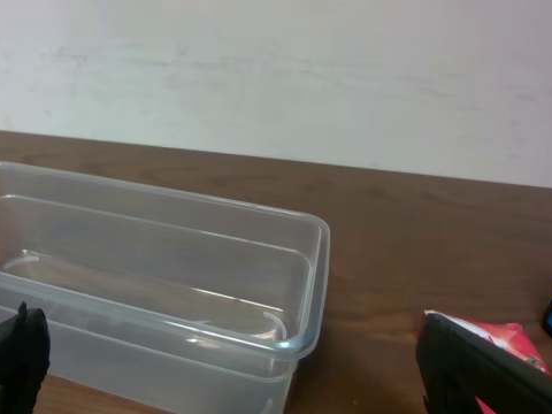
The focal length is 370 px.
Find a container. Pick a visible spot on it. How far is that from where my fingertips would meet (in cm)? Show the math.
Where the fingertips would meet: pixel (231, 342), depth ≈ 9.5 cm
Container: pixel (173, 277), depth ≈ 34.9 cm
Ahead = object depth - fingertip depth = 34.9 - 9.5 = 25.4 cm
Right of the fingertips ≈ -5.5 cm
Down from the fingertips ≈ 3.3 cm
Total distance = √(ahead² + right² + down²) = √(25.4² + (-5.5)² + 3.3²) = 26.2 cm
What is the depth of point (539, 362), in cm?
25.7
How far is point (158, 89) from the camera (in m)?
0.591
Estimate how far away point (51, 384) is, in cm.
26.4
